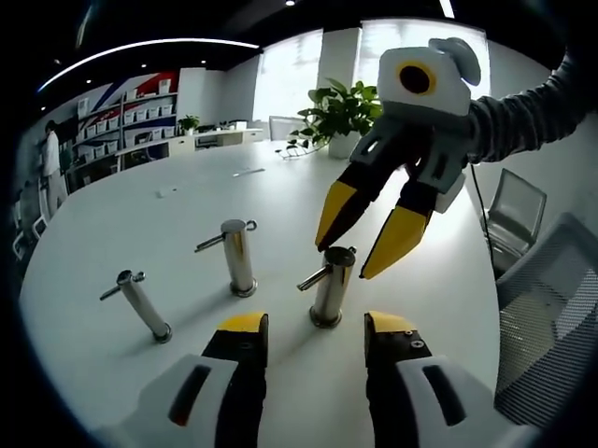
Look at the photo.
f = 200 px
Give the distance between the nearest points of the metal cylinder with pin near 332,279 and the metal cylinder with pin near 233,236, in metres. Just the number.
0.043
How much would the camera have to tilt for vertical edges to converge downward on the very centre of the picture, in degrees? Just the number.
61
